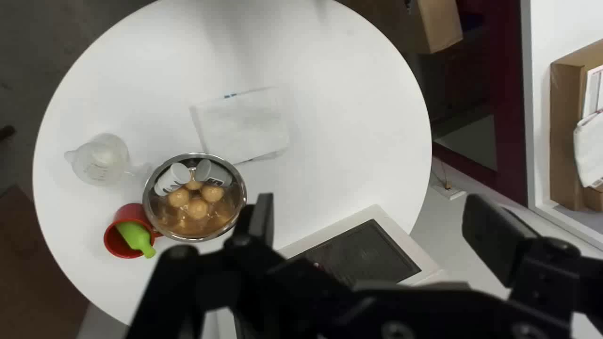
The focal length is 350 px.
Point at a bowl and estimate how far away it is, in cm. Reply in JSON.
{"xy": [189, 159], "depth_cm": 68.2}
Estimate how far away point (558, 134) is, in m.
0.95
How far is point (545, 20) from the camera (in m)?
0.82
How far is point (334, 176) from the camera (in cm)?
81.4
